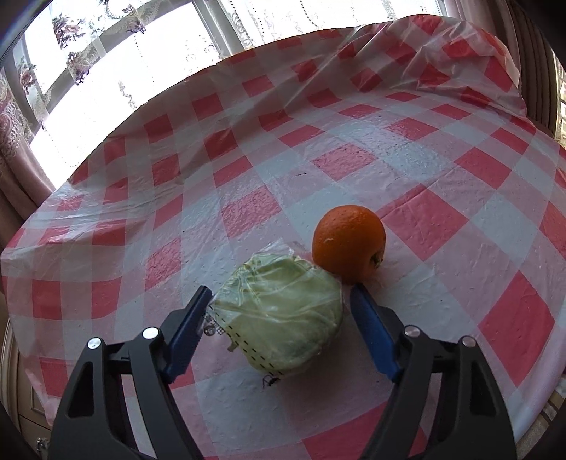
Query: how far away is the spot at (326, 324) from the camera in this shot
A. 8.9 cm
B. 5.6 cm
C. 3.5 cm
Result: A.
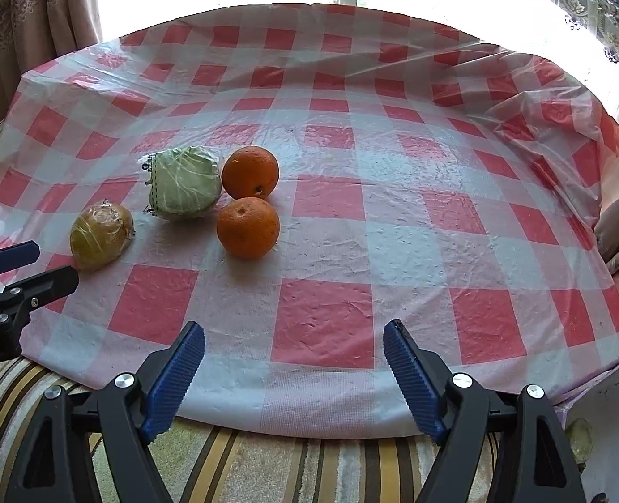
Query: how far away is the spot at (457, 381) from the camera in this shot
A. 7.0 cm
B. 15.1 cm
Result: A.
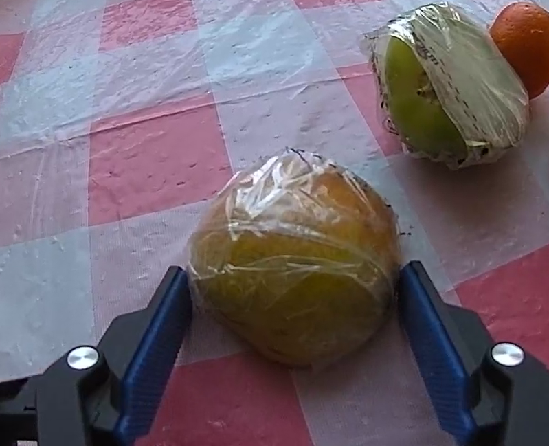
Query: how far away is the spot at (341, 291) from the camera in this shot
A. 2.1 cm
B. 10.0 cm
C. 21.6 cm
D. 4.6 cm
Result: B.
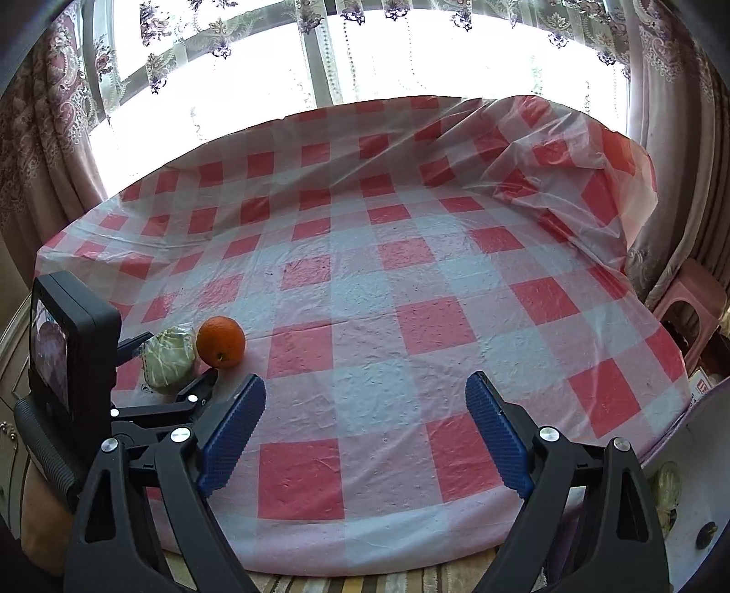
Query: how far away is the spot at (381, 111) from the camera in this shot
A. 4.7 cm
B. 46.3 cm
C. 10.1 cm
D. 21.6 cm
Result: B.
